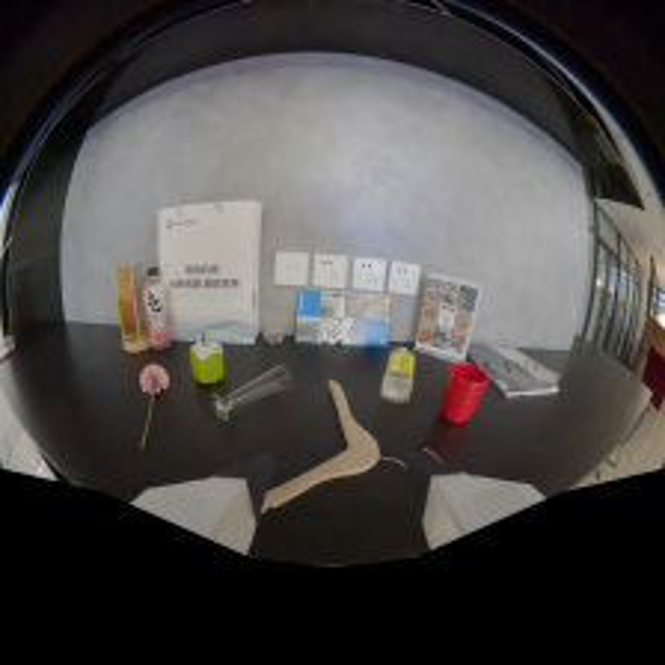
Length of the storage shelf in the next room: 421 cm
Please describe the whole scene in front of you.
A black table stands against a grey wall, with a white paper bag, bottles, printed material and white socket panels towards the back. Nearer to me are a pink flower, a green and white container, a clear glass lying on its side, a wooden hanger and a red cup. Two pale gripper parts show at the bottom, and there are windows off to the right.
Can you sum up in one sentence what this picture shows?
A fisheye view shows a dark table with assorted household items on it, set against a plain grey wall.
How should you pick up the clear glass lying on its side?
Grip it gently and lift it slowly, as it may break or roll.
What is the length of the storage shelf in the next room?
421 cm
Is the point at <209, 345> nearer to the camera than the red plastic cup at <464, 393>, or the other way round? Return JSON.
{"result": "red plastic cup"}
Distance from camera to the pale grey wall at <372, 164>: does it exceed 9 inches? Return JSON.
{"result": true}
